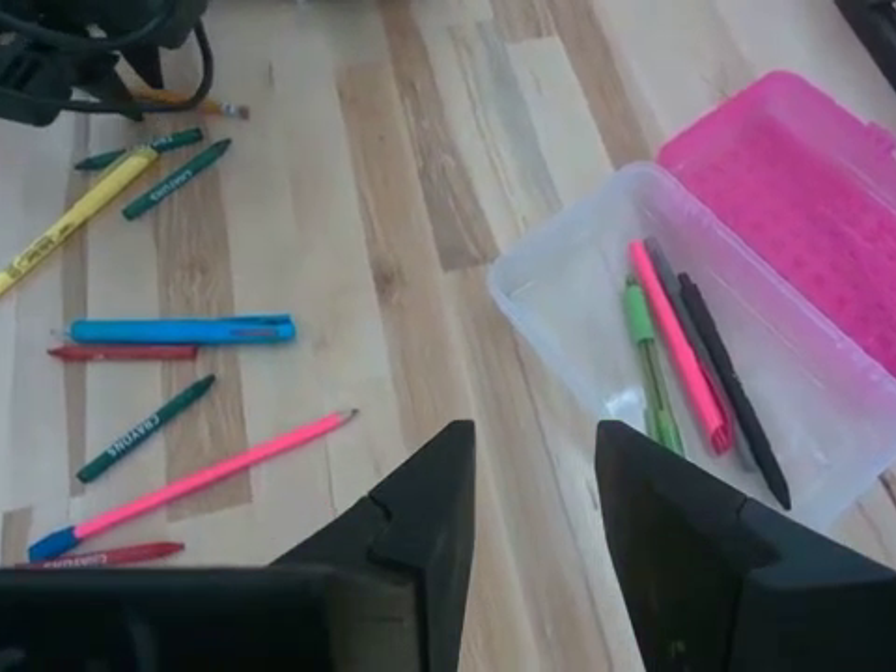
Is the dark pen at x=730, y=381 right of the gripper or left of it?
(1) left (2) right
2

Is the blue pen at x=180, y=331 right of the gripper or left of it?
(1) left (2) right
1

Is the green pen at x=646, y=355 right of the gripper or left of it?
(1) right (2) left
1

Is the pink pencil at x=200, y=480 right of the gripper or left of it?
(1) left (2) right
1

Give the up/down error between the gripper's forward axis and the pink pencil at x=200, y=480, measured in the wrist camera view.
(1) 132mm down (2) 132mm up
1

Project the fingertip-to-green pen at x=646, y=355 vector onto the approach axis: how long is it?
(1) 234mm (2) 162mm (3) 112mm
1

What advance is still needed to bring the fingertips level with the dark pen at x=730, y=381?
(1) 216mm (2) 410mm (3) 777mm (4) 114mm
1

